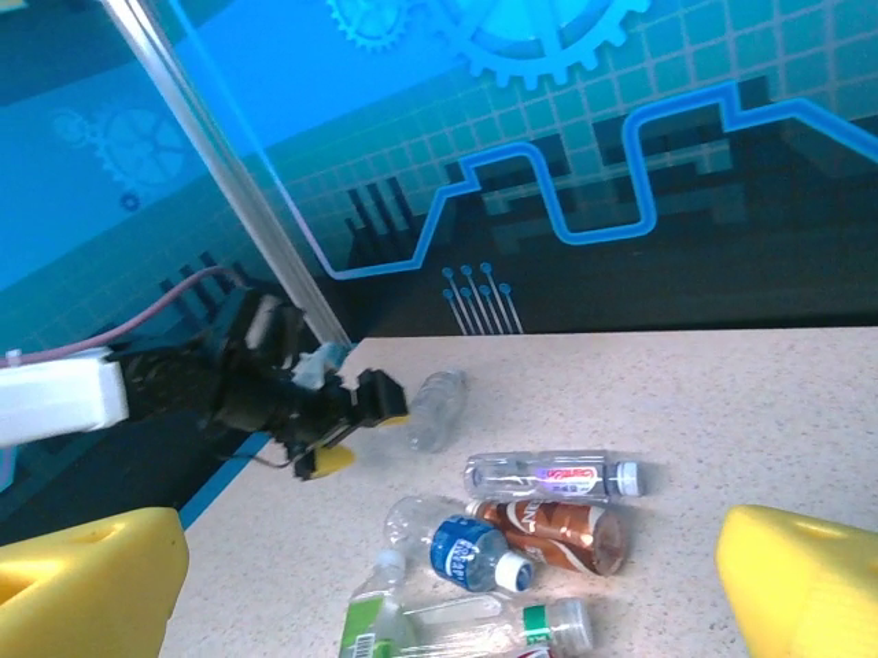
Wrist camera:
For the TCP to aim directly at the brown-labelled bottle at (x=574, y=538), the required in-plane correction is 4.3 inches to the right and 11.2 inches down.
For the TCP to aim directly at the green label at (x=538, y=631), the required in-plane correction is 2.9 inches to the right and 12.5 inches down.
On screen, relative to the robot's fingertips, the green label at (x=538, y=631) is lower.
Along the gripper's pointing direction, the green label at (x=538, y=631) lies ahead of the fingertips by 7.9 inches.
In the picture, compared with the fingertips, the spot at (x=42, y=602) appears lower.
